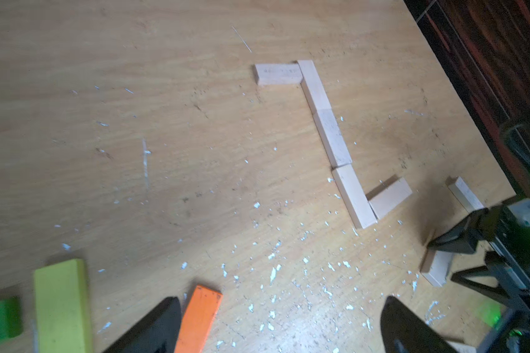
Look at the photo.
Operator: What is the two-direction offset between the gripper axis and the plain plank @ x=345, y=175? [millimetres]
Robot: right: 102 / down: 37
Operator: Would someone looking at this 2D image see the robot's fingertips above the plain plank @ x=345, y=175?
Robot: no
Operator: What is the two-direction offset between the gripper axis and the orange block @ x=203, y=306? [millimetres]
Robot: left: 72 / down: 105
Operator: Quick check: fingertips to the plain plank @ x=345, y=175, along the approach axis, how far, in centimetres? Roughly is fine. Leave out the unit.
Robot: 22
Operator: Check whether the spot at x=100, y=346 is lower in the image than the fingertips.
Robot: yes
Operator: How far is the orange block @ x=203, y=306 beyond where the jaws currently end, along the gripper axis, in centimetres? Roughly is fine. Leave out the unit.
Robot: 7
